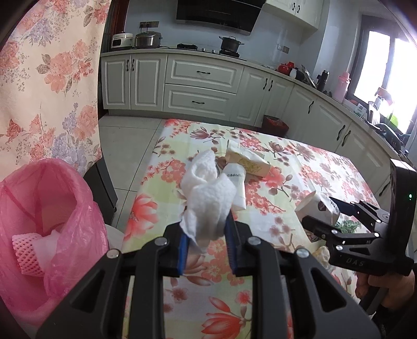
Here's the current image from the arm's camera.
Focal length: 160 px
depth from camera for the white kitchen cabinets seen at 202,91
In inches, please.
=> 58.2 inches or so.
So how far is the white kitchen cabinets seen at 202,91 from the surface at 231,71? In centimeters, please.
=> It's about 35.9 centimeters.
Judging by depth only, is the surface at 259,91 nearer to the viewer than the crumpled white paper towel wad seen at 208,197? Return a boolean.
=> False
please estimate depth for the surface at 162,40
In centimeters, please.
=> The surface at 162,40 sits about 143.5 centimeters away.
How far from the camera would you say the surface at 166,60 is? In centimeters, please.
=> That's 123.8 centimeters.
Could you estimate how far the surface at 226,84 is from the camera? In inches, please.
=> That's 56.3 inches.
